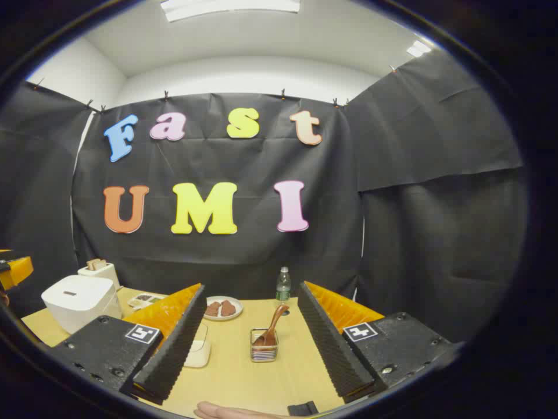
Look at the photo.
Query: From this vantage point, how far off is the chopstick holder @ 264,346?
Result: 35.4 centimetres
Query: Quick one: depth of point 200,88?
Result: 98.8 centimetres
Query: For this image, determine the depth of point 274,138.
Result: 106.2 centimetres
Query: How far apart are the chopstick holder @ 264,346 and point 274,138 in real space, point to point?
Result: 113.3 centimetres
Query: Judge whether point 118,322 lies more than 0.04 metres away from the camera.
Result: Yes
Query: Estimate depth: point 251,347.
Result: 35.5 centimetres
